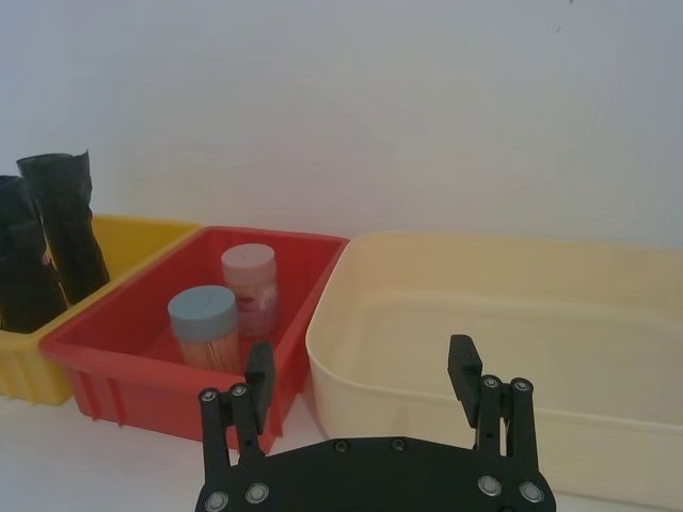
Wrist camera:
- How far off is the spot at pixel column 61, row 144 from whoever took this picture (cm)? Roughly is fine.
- 56 centimeters
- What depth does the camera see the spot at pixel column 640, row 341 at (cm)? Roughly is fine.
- 41 centimeters
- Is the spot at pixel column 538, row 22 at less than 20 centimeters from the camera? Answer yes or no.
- No
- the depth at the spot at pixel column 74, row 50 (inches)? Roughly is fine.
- 20 inches
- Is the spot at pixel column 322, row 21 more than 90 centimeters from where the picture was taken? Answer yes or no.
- No
